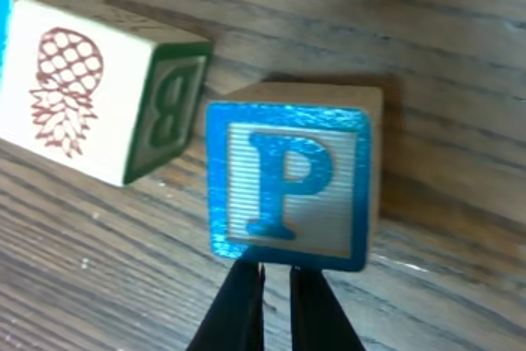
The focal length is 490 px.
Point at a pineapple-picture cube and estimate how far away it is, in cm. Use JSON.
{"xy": [102, 78], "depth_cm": 9.1}
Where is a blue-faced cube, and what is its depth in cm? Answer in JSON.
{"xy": [291, 131], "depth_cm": 8.3}
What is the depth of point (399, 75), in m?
0.11
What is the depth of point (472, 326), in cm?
11.3
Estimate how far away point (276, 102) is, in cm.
8.5
